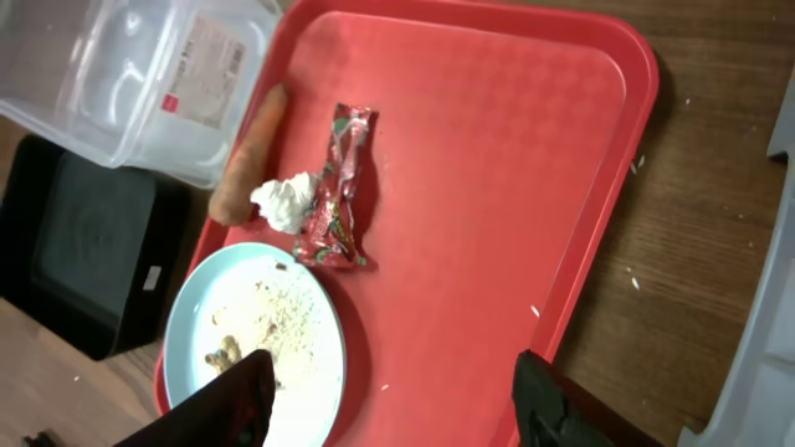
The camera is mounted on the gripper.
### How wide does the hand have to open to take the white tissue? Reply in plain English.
0.045 meters wide.

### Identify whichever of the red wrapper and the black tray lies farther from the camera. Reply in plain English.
The black tray, by depth.

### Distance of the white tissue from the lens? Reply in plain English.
0.298 meters, roughly.

